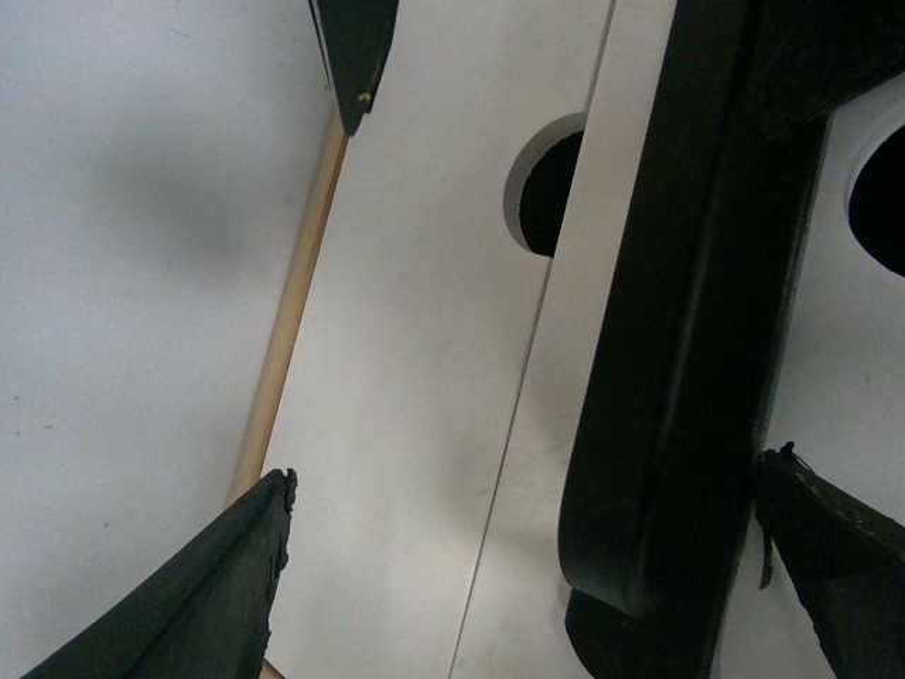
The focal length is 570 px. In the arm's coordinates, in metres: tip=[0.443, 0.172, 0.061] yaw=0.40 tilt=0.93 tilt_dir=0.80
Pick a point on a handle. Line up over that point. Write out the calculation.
Handle: pixel (651, 468)
Spot straight below the gripper: (497, 472)
Gap right in the picture ≈ 0.004 m
Gap up in the picture ≈ 0.007 m
Picture right, in the arm's axes = (cos(yaw), sin(yaw)) = (cos(0.40), sin(0.40)) = (0.921, 0.389)
Picture up, in the arm's axes = (-sin(yaw), cos(yaw)) = (-0.389, 0.921)
Move = gap right · picture right + gap up · picture up = 0.004 · (0.921, 0.389) + 0.007 · (-0.389, 0.921) = (0.001, 0.008) m
New position = tip + move = (0.443, 0.172) + (0.001, 0.008) = (0.444, 0.180) m
Distance to move = √(0.001² + 0.008²) = 0.008 m
Lined up before moving (within 0.02 m)? 0.008 < 0.02, so yes
